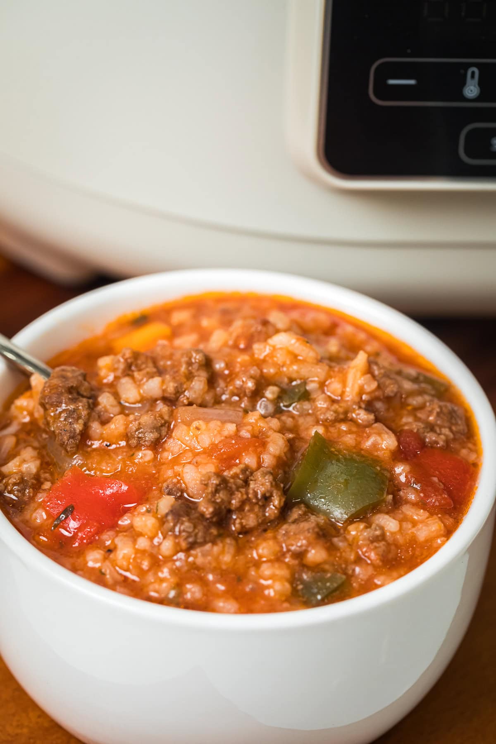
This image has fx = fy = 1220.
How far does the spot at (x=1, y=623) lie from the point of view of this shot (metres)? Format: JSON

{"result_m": 0.271}

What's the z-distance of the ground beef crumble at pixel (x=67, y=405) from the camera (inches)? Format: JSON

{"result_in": 11.5}

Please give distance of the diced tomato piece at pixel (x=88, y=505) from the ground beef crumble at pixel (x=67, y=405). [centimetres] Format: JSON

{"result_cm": 2.8}

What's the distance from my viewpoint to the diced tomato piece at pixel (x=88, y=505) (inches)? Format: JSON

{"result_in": 10.9}

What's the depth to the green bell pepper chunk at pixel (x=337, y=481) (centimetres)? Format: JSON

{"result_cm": 27.8}

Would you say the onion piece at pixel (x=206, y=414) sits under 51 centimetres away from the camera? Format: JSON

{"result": true}

